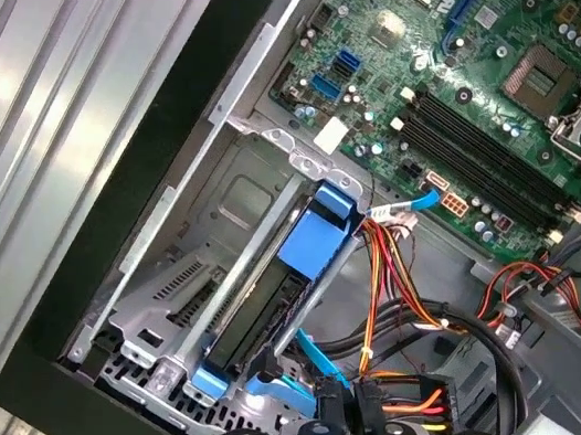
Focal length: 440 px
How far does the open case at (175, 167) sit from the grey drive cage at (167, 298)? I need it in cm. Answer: Around 11.3 centimeters
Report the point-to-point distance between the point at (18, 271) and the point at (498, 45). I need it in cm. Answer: Around 43.9 centimeters
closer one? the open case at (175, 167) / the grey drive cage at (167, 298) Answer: The open case
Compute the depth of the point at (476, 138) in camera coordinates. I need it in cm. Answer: Around 32.0 centimeters
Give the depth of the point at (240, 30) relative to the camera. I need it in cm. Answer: Around 17.5 centimeters
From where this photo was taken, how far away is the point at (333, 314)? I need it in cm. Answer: Around 36.8 centimeters
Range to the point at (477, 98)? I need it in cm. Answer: Around 32.3 centimeters
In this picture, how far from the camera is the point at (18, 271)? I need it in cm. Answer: Around 39.7 centimeters
